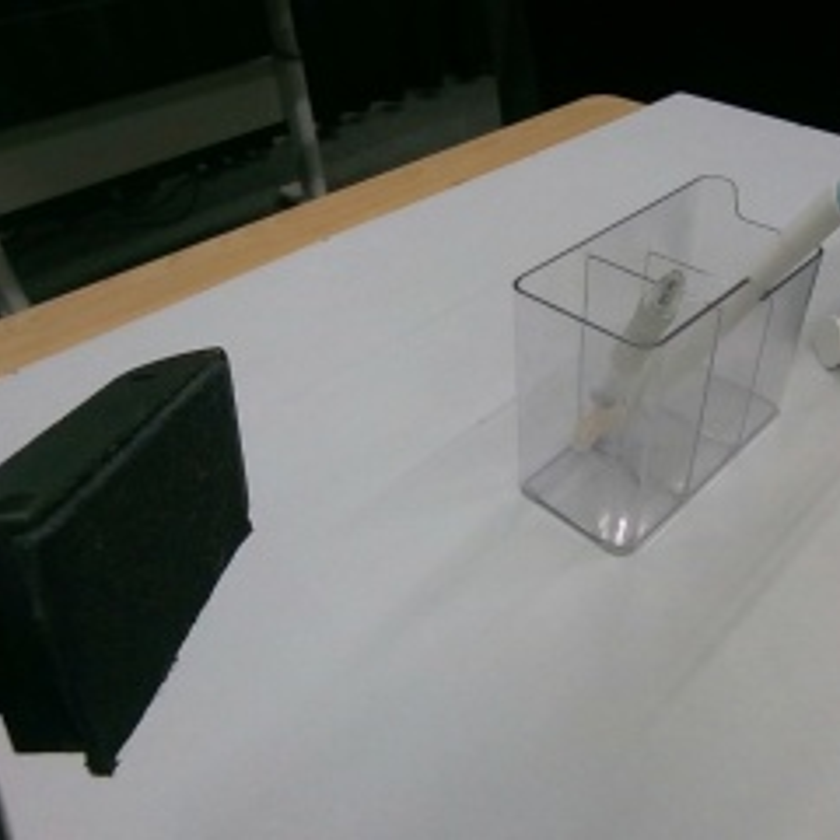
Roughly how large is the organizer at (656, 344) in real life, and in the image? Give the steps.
Physical span ≈ 15.1 cm
Opposite edges: (520, 473), (765, 228)
Span in pixels = √((765 - 520)² + (473 - 228)²) = 346 px
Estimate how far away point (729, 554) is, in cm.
30.3
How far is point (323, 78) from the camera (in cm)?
234.5
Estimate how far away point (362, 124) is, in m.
2.543
